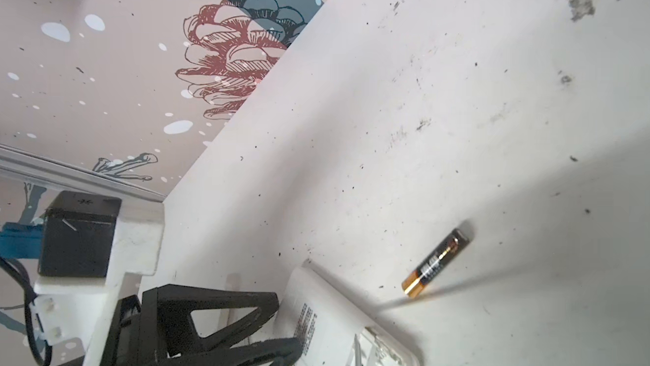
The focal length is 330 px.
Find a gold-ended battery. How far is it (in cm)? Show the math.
Pixel: (445, 252)
Endpoints: (405, 293), (463, 233)
Size in the image = √((463 - 405)² + (293 - 233)²) = 83 px
Actual size ≈ 4.6 cm
Depth = focal length · actual size / size in the image = 330 · 4.6 / 83 = 18.3 cm
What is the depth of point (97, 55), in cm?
49.7
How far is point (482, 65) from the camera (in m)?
0.20
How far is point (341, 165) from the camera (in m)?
0.28
